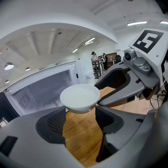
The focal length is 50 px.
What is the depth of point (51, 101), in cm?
30.8
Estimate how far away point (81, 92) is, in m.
0.117
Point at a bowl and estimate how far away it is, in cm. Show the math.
Location: (80, 97)
Edges: (60, 99), (99, 99)
Span in pixels = 99 - 60 = 39 px
Actual span: about 8.2 cm
Depth = focal length * actual span / span in pixels = 50 * 8.2 / 39 = 10.5 cm
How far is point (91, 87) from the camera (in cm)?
12.5
